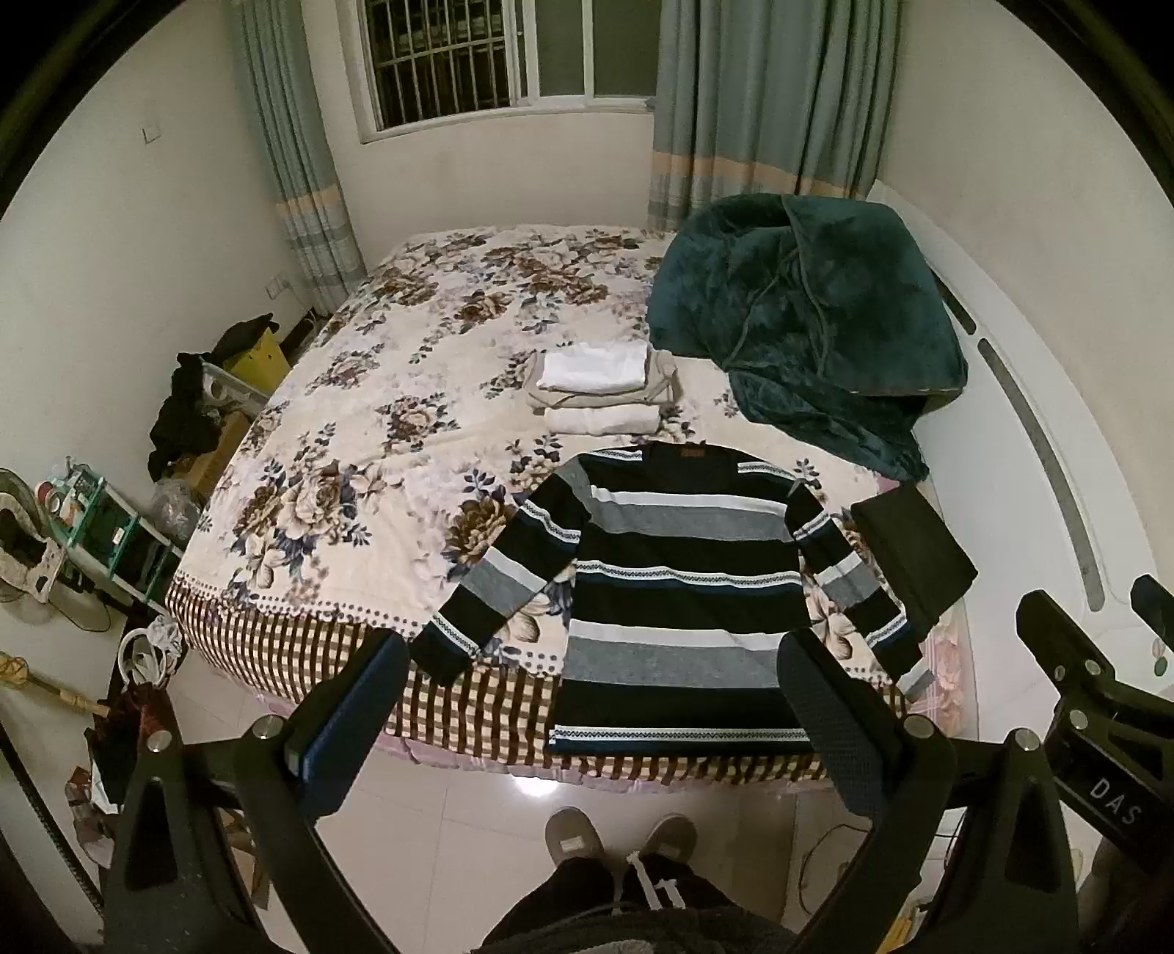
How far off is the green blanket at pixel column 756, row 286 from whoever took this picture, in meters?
0.98 meters.
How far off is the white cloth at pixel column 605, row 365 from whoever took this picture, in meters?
0.90 meters.
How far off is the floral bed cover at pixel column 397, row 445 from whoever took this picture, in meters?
0.93 meters.
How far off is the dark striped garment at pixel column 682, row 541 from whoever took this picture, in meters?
0.78 meters.
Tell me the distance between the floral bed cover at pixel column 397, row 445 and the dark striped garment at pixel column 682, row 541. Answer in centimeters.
64 centimeters.
